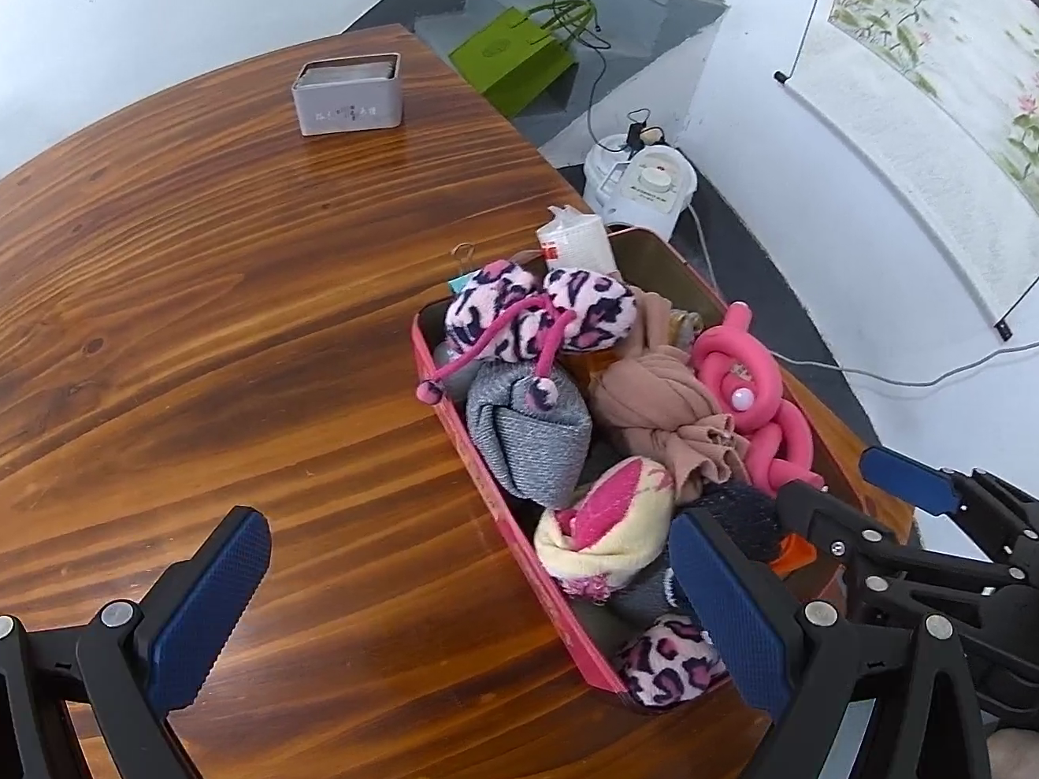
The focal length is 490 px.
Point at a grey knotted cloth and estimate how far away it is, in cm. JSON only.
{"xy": [532, 450], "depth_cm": 18.8}
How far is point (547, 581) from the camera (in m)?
0.194
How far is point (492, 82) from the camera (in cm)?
102.1
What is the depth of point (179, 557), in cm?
23.8
